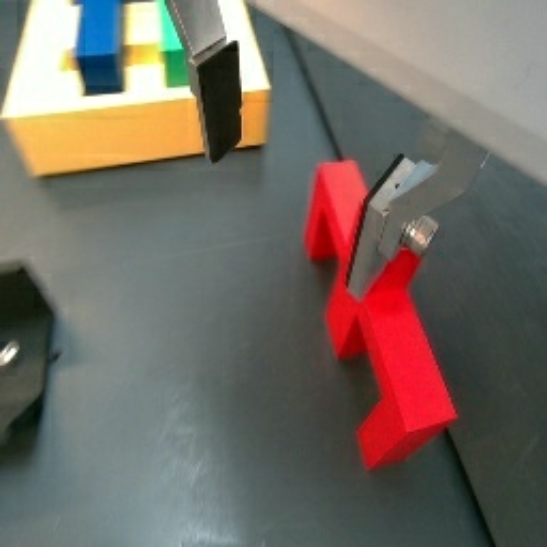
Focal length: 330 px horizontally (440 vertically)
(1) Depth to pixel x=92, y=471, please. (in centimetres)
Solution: The camera is separated from pixel x=92, y=471 by 21.3 cm.
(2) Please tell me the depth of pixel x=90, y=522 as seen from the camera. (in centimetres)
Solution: Pixel x=90, y=522 has a depth from the camera of 20.0 cm.
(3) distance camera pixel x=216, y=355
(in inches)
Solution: The z-distance from the camera to pixel x=216, y=355 is 10.0 in.
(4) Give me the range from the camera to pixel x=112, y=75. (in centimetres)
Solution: Pixel x=112, y=75 has a depth from the camera of 29.4 cm.
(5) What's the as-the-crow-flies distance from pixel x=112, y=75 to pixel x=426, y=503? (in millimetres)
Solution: distance from pixel x=112, y=75 to pixel x=426, y=503 is roughly 354 mm
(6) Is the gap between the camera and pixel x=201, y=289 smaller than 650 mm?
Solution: yes
